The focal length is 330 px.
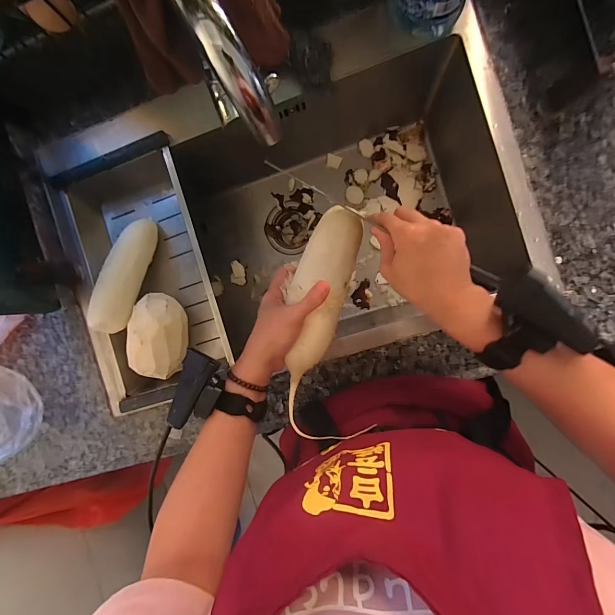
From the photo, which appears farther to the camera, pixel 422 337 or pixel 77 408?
pixel 77 408

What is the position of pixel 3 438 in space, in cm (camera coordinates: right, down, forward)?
(-45.4, 19.6, 49.4)

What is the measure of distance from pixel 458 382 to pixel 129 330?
18.50 inches

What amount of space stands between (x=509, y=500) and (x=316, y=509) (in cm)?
11.2

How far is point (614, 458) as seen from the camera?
26.5cm

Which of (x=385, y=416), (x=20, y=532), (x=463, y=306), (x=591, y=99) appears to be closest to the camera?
(x=463, y=306)

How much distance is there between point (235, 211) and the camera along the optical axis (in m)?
0.68

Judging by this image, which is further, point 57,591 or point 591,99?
point 57,591

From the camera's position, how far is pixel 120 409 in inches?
20.39

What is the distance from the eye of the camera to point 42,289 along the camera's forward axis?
1.576 ft

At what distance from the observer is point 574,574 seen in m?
0.16

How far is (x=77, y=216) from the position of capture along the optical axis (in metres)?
0.53

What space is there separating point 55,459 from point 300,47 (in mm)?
719

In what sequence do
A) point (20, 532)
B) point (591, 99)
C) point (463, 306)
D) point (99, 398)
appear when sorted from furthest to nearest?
1. point (20, 532)
2. point (99, 398)
3. point (591, 99)
4. point (463, 306)

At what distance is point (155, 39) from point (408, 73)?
0.55m

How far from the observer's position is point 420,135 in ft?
2.06

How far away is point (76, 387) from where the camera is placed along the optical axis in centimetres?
53.4

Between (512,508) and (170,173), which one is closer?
(512,508)

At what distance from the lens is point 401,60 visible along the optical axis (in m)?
0.59

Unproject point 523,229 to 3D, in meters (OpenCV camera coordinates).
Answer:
(0.285, -0.103, 0.441)

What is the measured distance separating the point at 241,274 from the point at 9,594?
916mm

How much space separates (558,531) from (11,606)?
1149mm

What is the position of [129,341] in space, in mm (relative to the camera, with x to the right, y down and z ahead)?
(-265, 51, 494)
